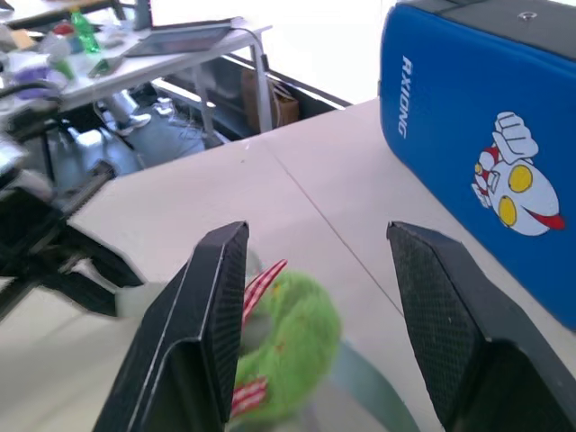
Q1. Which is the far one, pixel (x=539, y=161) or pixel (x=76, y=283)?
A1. Pixel (x=539, y=161)

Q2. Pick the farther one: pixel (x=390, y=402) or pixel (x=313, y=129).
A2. Pixel (x=313, y=129)

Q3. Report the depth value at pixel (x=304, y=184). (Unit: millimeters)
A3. Approx. 470 mm

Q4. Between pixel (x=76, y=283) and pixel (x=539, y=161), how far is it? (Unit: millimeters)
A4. Approx. 324 mm

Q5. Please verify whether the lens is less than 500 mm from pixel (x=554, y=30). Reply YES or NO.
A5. YES

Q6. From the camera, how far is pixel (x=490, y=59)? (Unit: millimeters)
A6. Approx. 274 mm

